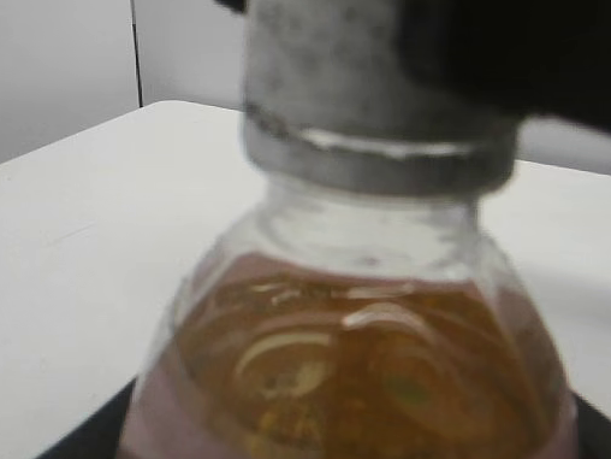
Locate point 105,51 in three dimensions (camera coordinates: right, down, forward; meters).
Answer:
(-0.212, -0.189, 0.636)

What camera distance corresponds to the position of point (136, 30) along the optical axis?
657 millimetres

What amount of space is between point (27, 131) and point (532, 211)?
0.47m

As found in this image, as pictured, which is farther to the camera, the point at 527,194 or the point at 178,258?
the point at 527,194

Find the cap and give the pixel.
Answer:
(353, 83)

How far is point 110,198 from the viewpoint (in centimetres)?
45.3

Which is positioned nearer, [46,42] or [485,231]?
[485,231]

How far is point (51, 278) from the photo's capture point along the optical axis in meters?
0.36

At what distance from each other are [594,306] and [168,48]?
1.653 ft

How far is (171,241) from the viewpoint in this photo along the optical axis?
1.316 ft

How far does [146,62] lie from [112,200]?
0.919 ft

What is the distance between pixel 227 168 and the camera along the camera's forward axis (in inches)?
20.20

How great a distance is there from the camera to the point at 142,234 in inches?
16.03

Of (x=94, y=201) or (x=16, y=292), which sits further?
(x=94, y=201)

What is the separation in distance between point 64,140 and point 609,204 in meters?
0.47

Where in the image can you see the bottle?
[353,395]

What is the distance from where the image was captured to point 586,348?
0.32 metres

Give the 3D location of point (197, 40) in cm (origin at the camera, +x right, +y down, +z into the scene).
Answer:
(-11.4, -20.1, 63.4)

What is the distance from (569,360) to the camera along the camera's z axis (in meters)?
0.31
